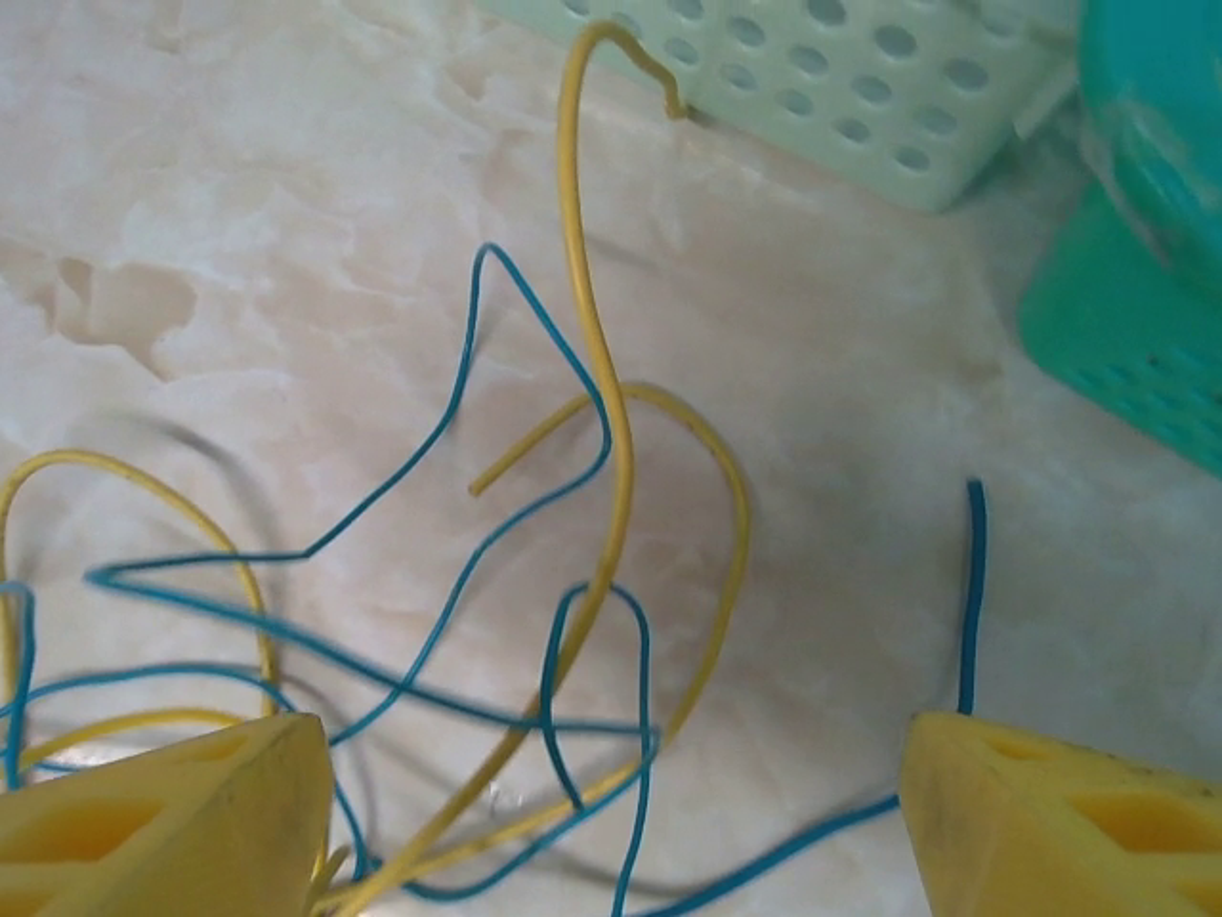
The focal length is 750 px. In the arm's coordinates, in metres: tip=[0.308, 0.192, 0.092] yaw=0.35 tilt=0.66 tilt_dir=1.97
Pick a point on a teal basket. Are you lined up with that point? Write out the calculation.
Teal basket: at (1121, 304)
Spot straight below the gripper: (627, 691)
Offset right in the image ≈ 0.088 m
Offset up in the image ≈ 0.070 m
Image right, in the arm's axes = (cos(yaw), sin(yaw)) = (cos(0.35), sin(0.35)) = (0.939, 0.343)
Image up, in the arm's axes = (-sin(yaw), cos(yaw)) = (-0.343, 0.939)
Move = offset right × image right + offset up × image up = 0.088 × (0.939, 0.343) + 0.070 × (-0.343, 0.939) = (0.059, 0.096) m
Target = tip + move = (0.308, 0.192) + (0.059, 0.096) = (0.367, 0.288) m
Distance to move = √(0.059² + 0.096²) = 0.113 m
Lined up (within 0.02 m)? 0.113 ≥ 0.02, so no
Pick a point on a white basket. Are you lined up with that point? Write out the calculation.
White basket: at (902, 94)
Spot straight below the gripper: (627, 691)
Offset right in the image ≈ 0.058 m
Offset up in the image ≈ 0.120 m
Image right, in the arm's axes = (cos(yaw), sin(yaw)) = (cos(0.35), sin(0.35)) = (0.939, 0.343)
Image up, in the arm's axes = (-sin(yaw), cos(yaw)) = (-0.343, 0.939)
Move = offset right × image right + offset up × image up = 0.058 × (0.939, 0.343) + 0.120 × (-0.343, 0.939) = (0.013, 0.133) m
Target = tip + move = (0.308, 0.192) + (0.013, 0.133) = (0.321, 0.325) m
Distance to move = √(0.013² + 0.133²) = 0.134 m
Lined up (within 0.02 m)? 0.134 ≥ 0.02, so no
